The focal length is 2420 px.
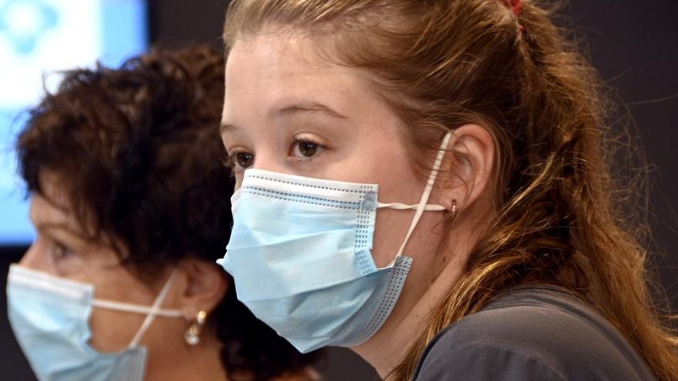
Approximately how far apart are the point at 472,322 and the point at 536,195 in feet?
1.42

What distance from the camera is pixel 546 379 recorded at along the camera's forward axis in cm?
182

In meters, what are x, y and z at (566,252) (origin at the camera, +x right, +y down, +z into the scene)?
(0.22, 0.06, 2.30)

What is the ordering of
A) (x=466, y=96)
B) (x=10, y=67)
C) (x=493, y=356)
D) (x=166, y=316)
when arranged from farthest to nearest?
(x=10, y=67) → (x=166, y=316) → (x=466, y=96) → (x=493, y=356)

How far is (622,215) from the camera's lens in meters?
2.79

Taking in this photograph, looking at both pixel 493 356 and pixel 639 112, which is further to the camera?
pixel 639 112

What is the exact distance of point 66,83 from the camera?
11.9 feet

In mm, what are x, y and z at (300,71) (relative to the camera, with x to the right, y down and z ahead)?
(-38, -118, 2397)

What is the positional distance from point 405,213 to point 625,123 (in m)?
4.28

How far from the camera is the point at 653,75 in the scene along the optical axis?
682 centimetres

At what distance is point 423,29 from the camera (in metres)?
2.38

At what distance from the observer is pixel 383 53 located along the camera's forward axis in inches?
92.8

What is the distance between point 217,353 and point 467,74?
1.24m

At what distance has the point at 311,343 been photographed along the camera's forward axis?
2.52 m

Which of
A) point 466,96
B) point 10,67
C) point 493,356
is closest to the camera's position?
point 493,356

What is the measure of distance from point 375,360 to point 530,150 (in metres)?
0.29

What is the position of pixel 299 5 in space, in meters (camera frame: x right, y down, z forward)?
(-0.04, -0.19, 2.47)

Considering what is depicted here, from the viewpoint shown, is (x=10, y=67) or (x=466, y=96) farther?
(x=10, y=67)

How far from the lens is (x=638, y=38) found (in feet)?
22.2

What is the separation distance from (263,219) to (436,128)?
0.23 meters

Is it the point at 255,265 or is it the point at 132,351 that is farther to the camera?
the point at 132,351

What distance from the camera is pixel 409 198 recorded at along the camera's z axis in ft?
7.77

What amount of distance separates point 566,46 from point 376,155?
545 millimetres
